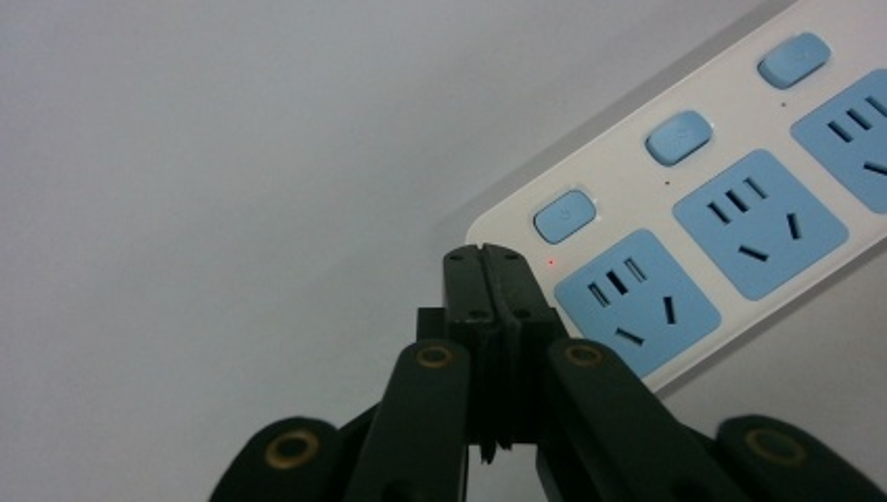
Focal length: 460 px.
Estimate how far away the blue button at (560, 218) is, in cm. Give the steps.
Real span: about 1.9 cm
Edge pixels: (539, 234), (588, 198)
Span in pixels = sqrt((588 - 539)^2 + (234 - 198)^2) = 61 px
Distance from the camera = focal length * real span / span in pixels = 460 * 1.9 / 61 = 14.3 cm
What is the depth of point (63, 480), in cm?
17.8
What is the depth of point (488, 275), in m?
0.10
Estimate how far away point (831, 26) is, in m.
0.14
